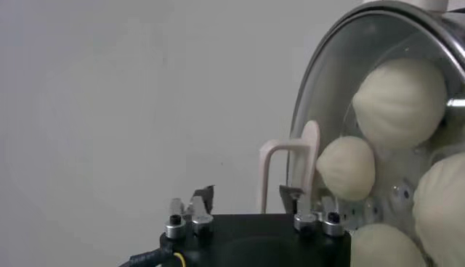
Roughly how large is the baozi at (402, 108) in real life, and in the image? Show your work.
Actual size ≈ 7.3 cm
Endpoints: (387, 61), (415, 146)
Size in the image = √((415 - 387)² + (146 - 61)²) = 89 px
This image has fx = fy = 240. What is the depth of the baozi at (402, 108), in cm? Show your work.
Depth = focal length · actual size / size in the image = 240 · 7.3 / 89 = 19.7 cm
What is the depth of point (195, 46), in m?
0.508
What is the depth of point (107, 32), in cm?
50.7
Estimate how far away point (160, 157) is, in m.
0.547
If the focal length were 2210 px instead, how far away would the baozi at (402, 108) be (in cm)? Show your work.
Depth = focal length · actual size / size in the image = 2210 · 7.3 / 89 = 181.3 cm
